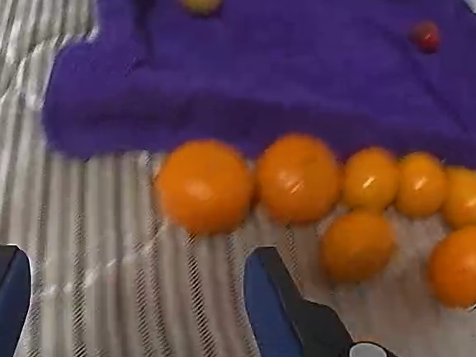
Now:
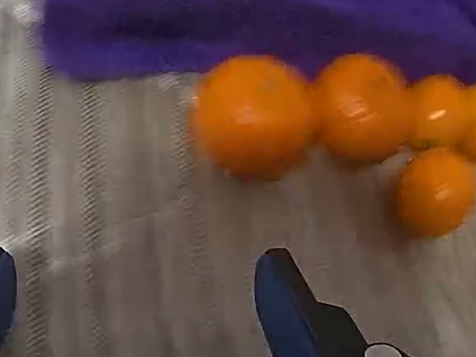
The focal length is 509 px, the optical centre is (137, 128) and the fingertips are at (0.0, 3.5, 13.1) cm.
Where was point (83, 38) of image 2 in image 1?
[76, 126]
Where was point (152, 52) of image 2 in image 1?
[132, 133]
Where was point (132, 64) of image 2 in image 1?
[117, 143]
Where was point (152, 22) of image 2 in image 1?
[128, 115]
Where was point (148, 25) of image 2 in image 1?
[130, 113]
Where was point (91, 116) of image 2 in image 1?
[82, 184]
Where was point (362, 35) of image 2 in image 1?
[316, 115]
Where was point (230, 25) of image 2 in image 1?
[196, 113]
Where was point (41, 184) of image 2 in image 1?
[45, 233]
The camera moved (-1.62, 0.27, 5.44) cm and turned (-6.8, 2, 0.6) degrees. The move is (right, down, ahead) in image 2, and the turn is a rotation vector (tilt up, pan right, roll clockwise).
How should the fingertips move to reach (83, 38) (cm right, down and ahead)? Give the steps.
Match in image 1: (76, 126)
Lens distortion: small
Without the rotation = (76, 126) rotated by (6.8, -2, -0.6) degrees = (57, 66)
Disparity in y = 66 − 38 = 28 px
Pixels from centre = 66 − 128 = -62 px
Depth = (focal length × move down − pixels from centre × move ahead) ÷ disparity = (509 × 0.27 − (-62) × 5.44) ÷ 28 = (137.43 − (-337.28)) ÷ 28 = 474.71 ÷ 28 = 17.0 cm
Right of the camera = (x − centre x) × depth ÷ focal length = (83 − 137) × 17.0 ÷ 509 = -1.8 cm
Down from the camera = (y − centre y) × depth ÷ focal length = (38 − 128) × 17.0 ÷ 509 = -3.0 cm
From the fingertips = (right, down, depth) − fingertips = (-1.8, -3.0, 17.0) − (0.0, 3.5, 13.1) = (-1.8, -6.5, 3.9) cm
Would the fingertips close on that exact spot? no
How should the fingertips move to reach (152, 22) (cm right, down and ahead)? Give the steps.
Match in image 1: (128, 115)
Lens distortion: small
Without the rotation = (128, 115) rotated by (6.8, -2, -0.6) degrees = (110, 54)
Disparity in x = 110 − 152 = -42 px
Pixels from centre = 110 − 137 = -27 px
Depth = (focal length × move right − pixels from centre × move ahead) ÷ disparity = (509 × (-1.62) − (-27) × 5.44) ÷ (-42) = (-824.58 − (-146.88)) ÷ (-42) = -677.7 ÷ (-42) = 16.1 cm
Right of the camera = (x − centre x) × depth ÷ focal length = (152 − 137) × 16.1 ÷ 509 = 0.5 cm
Down from the camera = (y − centre y) × depth ÷ focal length = (22 − 128) × 16.1 ÷ 509 = -3.4 cm
From the fingertips = (right, down, depth) − fingertips = (0.5, -3.4, 16.1) − (0.0, 3.5, 13.1) = (0.5, -6.9, 3.0) cm
Would the fingertips close on that exact spot? no
